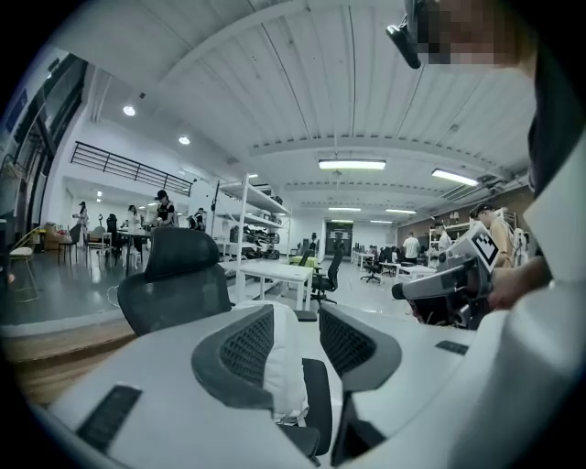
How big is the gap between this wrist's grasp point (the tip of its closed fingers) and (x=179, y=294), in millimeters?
572

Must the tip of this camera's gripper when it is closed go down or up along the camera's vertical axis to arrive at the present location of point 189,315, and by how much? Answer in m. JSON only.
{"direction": "down", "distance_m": 0.261}

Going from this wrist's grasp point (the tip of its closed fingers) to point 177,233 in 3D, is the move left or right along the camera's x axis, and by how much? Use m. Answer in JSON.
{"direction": "left", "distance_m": 0.452}

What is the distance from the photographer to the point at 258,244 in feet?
7.00

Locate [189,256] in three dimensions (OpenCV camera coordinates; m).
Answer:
(-0.424, 0.085, 0.473)

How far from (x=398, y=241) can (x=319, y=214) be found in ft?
10.26

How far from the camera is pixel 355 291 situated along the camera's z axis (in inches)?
126.60

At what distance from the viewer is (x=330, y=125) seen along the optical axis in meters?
1.79

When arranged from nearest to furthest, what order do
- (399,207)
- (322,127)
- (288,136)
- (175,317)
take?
(175,317) < (322,127) < (288,136) < (399,207)

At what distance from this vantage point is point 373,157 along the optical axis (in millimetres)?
2379

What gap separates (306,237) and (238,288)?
3.71 meters

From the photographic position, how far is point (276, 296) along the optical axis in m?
2.63

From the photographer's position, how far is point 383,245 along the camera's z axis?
179.08 inches

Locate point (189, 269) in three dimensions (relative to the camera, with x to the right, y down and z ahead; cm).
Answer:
(-44.1, 14.3, 49.2)

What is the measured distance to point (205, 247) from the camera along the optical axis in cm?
55.0

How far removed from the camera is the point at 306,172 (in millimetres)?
3440

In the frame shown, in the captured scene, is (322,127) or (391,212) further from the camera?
(391,212)

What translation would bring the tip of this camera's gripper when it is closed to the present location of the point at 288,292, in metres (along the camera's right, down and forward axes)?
(-0.146, 1.183, 2.771)

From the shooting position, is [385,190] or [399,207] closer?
[385,190]

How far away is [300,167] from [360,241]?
131.86 inches

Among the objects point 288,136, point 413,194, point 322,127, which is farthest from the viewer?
point 413,194

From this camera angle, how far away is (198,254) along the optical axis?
20.41 inches

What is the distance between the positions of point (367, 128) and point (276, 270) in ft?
8.13

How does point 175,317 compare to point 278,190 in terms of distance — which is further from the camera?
point 278,190

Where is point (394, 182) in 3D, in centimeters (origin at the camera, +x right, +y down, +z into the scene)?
(275.0, -147.9, 325.1)

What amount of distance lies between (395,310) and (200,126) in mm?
4514

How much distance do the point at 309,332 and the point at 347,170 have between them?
11.239ft
